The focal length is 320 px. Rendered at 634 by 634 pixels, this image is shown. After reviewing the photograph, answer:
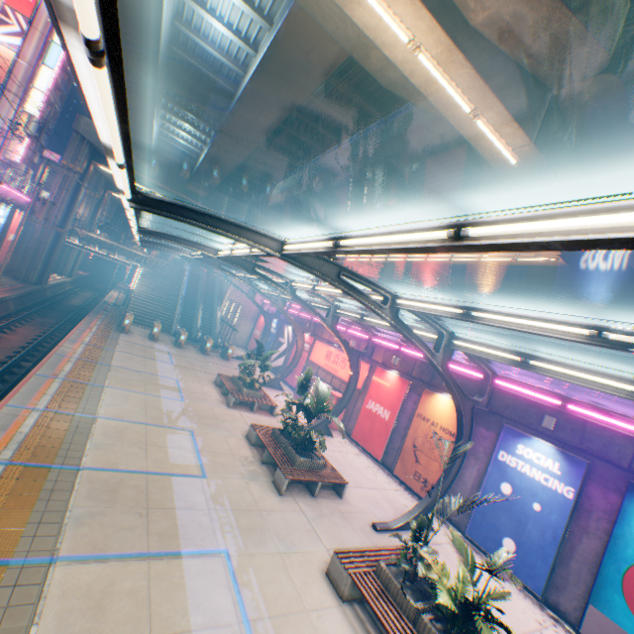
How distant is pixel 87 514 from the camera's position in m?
6.75

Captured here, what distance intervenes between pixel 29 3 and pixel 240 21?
51.7 m

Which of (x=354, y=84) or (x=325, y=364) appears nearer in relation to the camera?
(x=354, y=84)

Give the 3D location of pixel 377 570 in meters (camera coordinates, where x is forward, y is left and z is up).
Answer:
(7.35, -1.41, -5.87)

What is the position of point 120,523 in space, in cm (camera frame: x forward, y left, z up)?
(684, 424, -446)

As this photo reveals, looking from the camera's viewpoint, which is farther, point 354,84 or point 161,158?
point 161,158

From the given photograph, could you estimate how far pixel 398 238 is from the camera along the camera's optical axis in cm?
393

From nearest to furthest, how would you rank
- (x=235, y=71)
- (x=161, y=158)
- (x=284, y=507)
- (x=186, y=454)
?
(x=284, y=507) → (x=186, y=454) → (x=235, y=71) → (x=161, y=158)

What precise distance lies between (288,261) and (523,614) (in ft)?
38.4

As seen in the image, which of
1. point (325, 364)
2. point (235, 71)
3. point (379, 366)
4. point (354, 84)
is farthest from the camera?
point (325, 364)

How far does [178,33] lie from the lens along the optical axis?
46.3ft

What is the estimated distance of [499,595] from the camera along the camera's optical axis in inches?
243

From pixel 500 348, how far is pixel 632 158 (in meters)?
6.70

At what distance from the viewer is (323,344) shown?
2344cm

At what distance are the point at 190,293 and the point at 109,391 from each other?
2399 centimetres

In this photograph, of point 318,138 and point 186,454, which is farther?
point 318,138

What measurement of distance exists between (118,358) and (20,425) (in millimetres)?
8851

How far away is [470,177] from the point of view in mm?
16391

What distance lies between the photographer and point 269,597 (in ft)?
21.1

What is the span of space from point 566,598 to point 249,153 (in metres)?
23.7

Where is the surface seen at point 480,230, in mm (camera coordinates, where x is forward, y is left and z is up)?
(2971, -1536, 812)

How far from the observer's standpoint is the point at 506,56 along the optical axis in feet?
25.8

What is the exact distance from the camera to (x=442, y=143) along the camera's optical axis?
1503 centimetres
